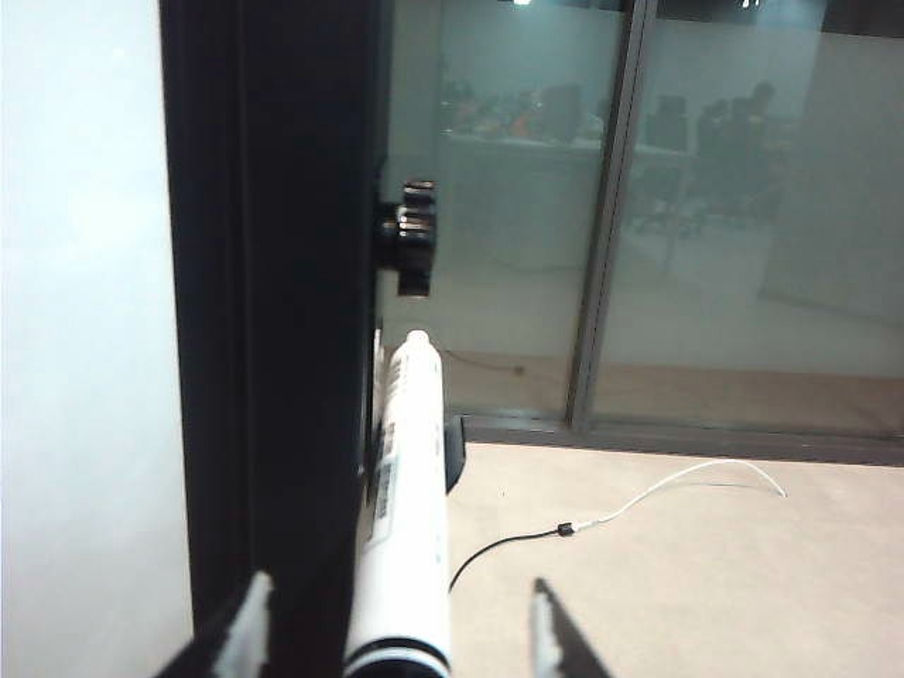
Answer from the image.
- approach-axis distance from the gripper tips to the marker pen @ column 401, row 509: 1.9 centimetres
